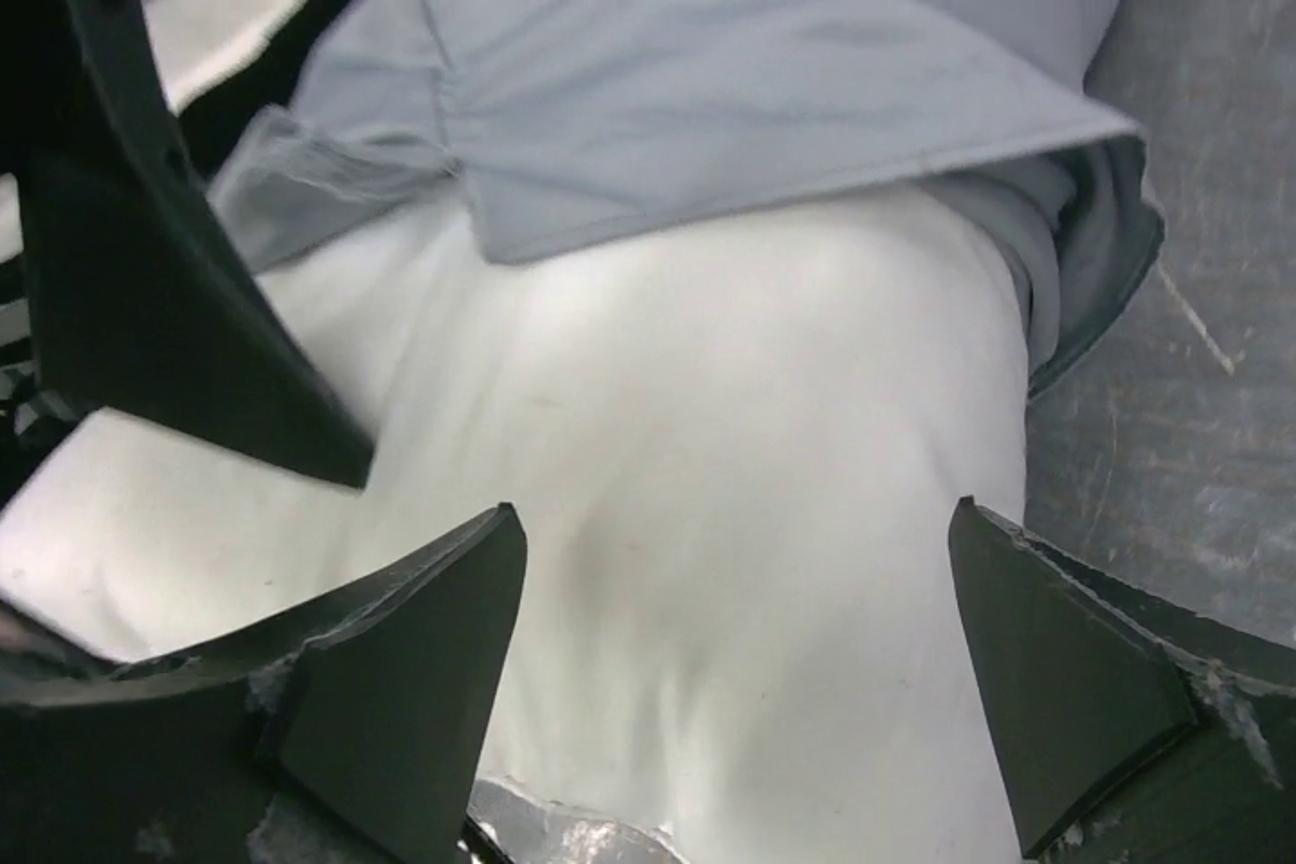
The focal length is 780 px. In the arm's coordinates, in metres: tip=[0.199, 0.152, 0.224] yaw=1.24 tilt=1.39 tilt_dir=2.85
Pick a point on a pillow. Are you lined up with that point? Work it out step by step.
Pillow: pixel (704, 522)
Going straight down, the gripper lands at: (774, 584)
Error right in the picture: about -0.016 m
Error up in the picture: about 0.015 m
Picture right, in the arm's axes = (cos(yaw), sin(yaw)) = (cos(1.24), sin(1.24)) = (0.325, 0.946)
Picture up, in the arm's axes = (-sin(yaw), cos(yaw)) = (-0.946, 0.325)
Move = error right * picture right + error up * picture up = -0.016 * (0.325, 0.946) + 0.015 * (-0.946, 0.325) = (-0.019, -0.010) m
New position = tip + move = (0.199, 0.152) + (-0.019, -0.010) = (0.180, 0.142) m
Length of the move = sqrt((-0.019)^2 + (-0.010)^2) = 0.021 m
Lined up (within 0.02 m)? 0.021 >= 0.02, so no
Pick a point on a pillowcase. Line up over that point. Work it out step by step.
Pillowcase: pixel (758, 108)
Going straight down, the gripper lands at: (774, 584)
Error right in the picture: about 0.004 m
Error up in the picture: about 0.130 m
Picture right, in the arm's axes = (cos(yaw), sin(yaw)) = (cos(1.24), sin(1.24)) = (0.325, 0.946)
Picture up, in the arm's axes = (-sin(yaw), cos(yaw)) = (-0.946, 0.325)
Move = error right * picture right + error up * picture up = 0.004 * (0.325, 0.946) + 0.130 * (-0.946, 0.325) = (-0.122, 0.046) m
New position = tip + move = (0.199, 0.152) + (-0.122, 0.046) = (0.077, 0.198) m
Length of the move = sqrt((-0.122)^2 + 0.046^2) = 0.130 m
Lined up before the move (within 0.02 m)? 0.130 >= 0.02, so no
